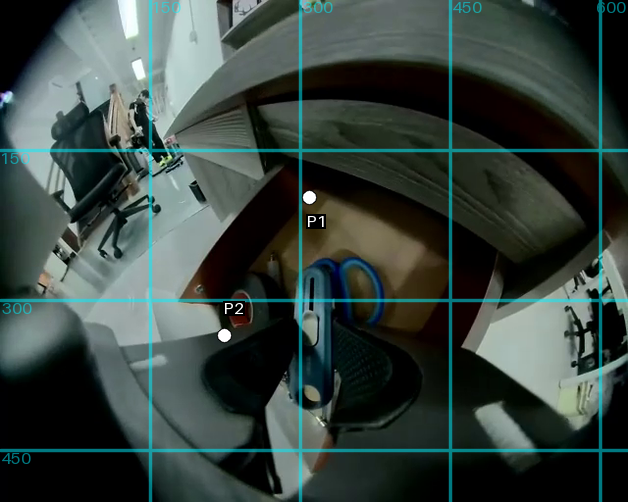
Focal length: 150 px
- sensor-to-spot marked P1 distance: 6.8 inches.
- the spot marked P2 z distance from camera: 2.3 inches.
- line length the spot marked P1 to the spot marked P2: 6.2 inches.
